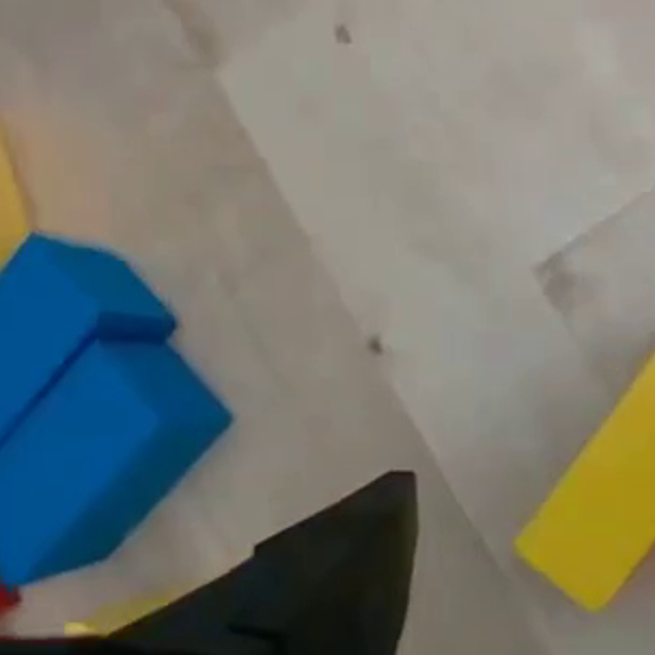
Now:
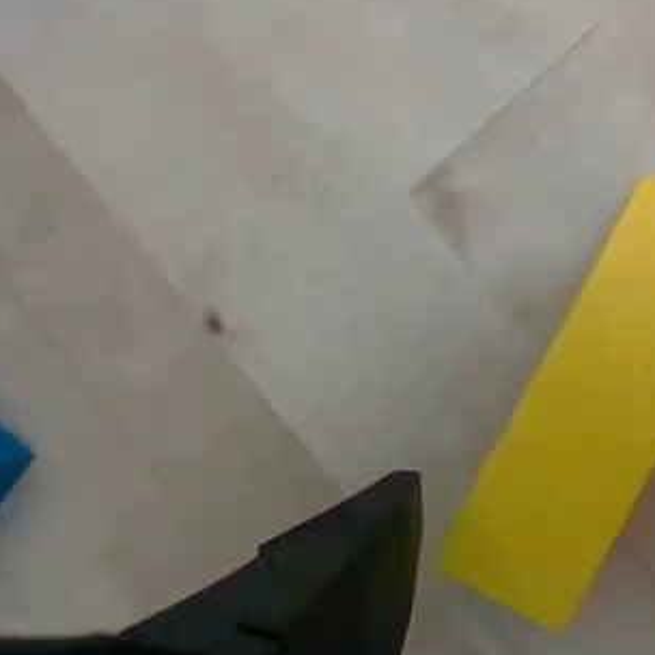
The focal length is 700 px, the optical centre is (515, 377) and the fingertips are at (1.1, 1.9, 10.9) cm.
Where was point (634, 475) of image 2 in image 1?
out of view
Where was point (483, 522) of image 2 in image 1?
[552, 519]
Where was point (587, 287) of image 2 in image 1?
[653, 360]
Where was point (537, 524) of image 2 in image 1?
[592, 528]
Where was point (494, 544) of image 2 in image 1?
[558, 537]
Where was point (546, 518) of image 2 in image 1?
[599, 524]
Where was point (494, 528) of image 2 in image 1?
[559, 526]
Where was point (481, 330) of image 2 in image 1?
[572, 379]
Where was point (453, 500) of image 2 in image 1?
[534, 502]
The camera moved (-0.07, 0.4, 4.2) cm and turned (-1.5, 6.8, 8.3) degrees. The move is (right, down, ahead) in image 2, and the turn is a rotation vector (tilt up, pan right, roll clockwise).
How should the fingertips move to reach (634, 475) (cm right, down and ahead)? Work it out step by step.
Same point in image 1: out of view, so can't triangulate
Estimated depth ≈ 11.3 cm
Right of the camera = (x - centre x) × depth / focal length = (634 - 515) × 11.3 / 700 = 1.9 cm
Down from the camera = (y - centre y) × depth / focal length = (475 - 377) × 11.3 / 700 = 1.6 cm
Offset = (right, down, depth) - fingertips = (1.9, 1.6, 11.3) - (1.1, 1.9, 10.9) = (0.8, -0.3, 0.4) cm
Would closing now pinch that exact spot? yes
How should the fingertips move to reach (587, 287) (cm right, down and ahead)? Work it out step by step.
Same point in image 1: (653, 360)
Lens distortion: small
Without the rotation = (653, 360) rotated by (1.5, -6.8, -8.3) degrees = (564, 329)
Parallax in y = 329 - 287 = 42 px
Pixels from centre = 329 - 377 = -48 px
Depth = (focal length × move down - pixels from centre × move ahead) / parallax = (700 × 0.4 - (-48) × 4.2) / 42 = (280 - (-201.6)) / 42 = 481.6 / 42 = 11.5 cm
Right of the camera = (x - centre x) × depth / focal length = (587 - 515) × 11.5 / 700 = 1.2 cm
Down from the camera = (y - centre y) × depth / focal length = (287 - 377) × 11.5 / 700 = -1.5 cm
Offset = (right, down, depth) - fingertips = (1.2, -1.5, 11.5) - (1.1, 1.9, 10.9) = (0.1, -3.4, 0.6) cm
Would closing now pinch that exact spot? no
